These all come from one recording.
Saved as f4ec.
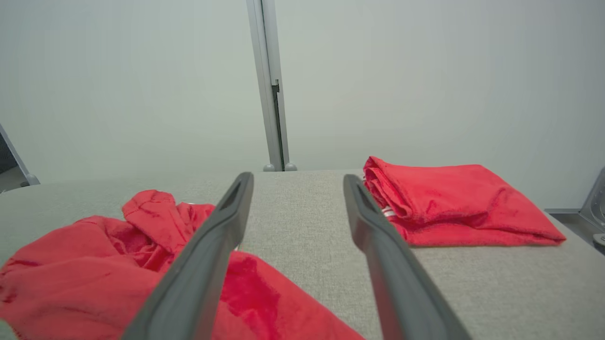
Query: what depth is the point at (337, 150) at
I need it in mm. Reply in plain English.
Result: In this image, the depth of the point at (337, 150) is roughly 720 mm.
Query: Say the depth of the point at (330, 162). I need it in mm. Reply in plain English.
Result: The depth of the point at (330, 162) is 741 mm.
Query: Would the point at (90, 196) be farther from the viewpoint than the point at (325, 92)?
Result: No.
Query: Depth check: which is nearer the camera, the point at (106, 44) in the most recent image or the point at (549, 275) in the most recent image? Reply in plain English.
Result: Looking at the point at (106, 44) in the most recent image and the point at (549, 275) in the most recent image, the camera sits closer to the point at (549, 275) in the most recent image.
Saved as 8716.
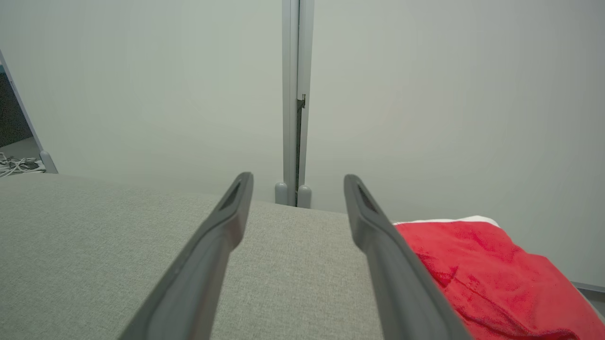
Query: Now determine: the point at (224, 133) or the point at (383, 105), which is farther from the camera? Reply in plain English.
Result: Between the point at (224, 133) and the point at (383, 105), the object deeper in the scene is the point at (224, 133).
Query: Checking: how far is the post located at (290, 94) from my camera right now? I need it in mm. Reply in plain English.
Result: The depth of the post located at (290, 94) is 580 mm.
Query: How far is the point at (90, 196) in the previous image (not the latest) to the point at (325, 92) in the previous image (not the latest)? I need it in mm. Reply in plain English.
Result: The point at (325, 92) in the previous image (not the latest) lies at a distance from the point at (90, 196) in the previous image (not the latest) of about 576 mm.
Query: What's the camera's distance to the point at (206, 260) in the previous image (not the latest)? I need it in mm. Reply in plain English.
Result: The point at (206, 260) in the previous image (not the latest) lies at roughly 66 mm from the camera.
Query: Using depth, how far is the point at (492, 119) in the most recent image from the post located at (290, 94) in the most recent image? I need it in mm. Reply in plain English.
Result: The Euclidean distance from the point at (492, 119) in the most recent image to the post located at (290, 94) in the most recent image measures 463 mm.
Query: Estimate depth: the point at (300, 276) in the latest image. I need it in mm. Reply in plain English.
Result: The distance between the lens and the point at (300, 276) in the latest image is 266 mm.
